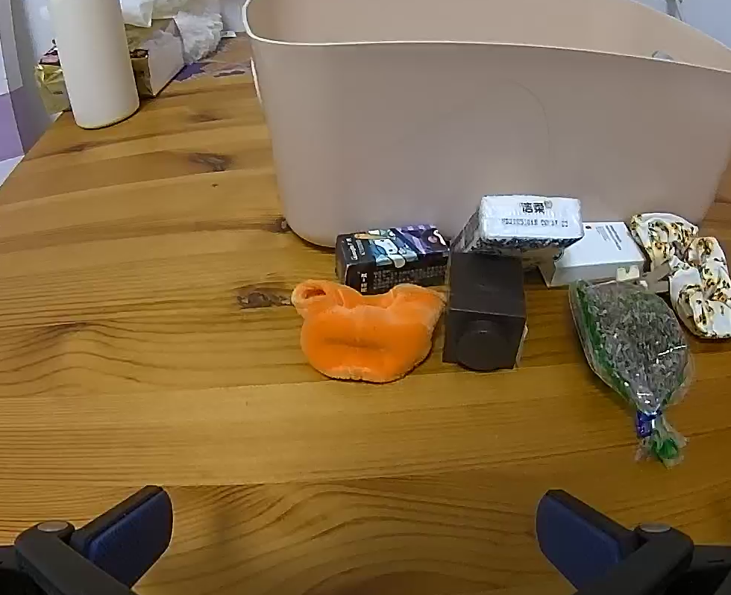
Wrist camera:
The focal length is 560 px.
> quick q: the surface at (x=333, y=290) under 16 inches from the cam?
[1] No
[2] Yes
2
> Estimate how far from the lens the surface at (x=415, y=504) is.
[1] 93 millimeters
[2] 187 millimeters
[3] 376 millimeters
2
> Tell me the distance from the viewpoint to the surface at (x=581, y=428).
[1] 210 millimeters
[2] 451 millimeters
1
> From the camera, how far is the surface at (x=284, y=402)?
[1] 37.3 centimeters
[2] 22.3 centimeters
2
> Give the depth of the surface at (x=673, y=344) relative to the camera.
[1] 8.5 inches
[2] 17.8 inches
1
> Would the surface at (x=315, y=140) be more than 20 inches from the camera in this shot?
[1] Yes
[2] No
2
